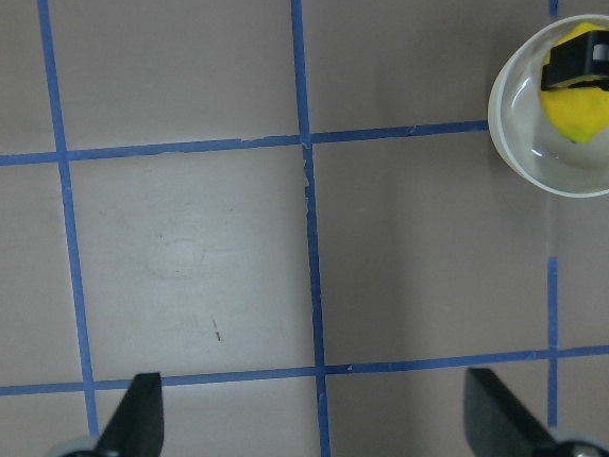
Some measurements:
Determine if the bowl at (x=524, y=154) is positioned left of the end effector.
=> No.
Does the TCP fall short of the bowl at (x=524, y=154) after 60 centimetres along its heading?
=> No.
